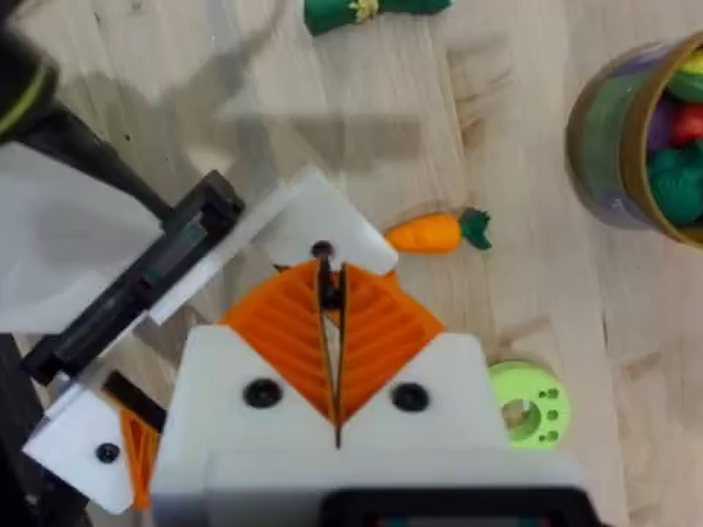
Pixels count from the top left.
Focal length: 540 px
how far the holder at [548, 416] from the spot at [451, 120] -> Estimated: 0.25 meters.
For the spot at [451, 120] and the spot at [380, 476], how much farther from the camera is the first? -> It's 0.29 meters farther away.
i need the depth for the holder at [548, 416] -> Its depth is about 0.45 meters.
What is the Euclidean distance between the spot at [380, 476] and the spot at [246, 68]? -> Looks like 0.32 meters.
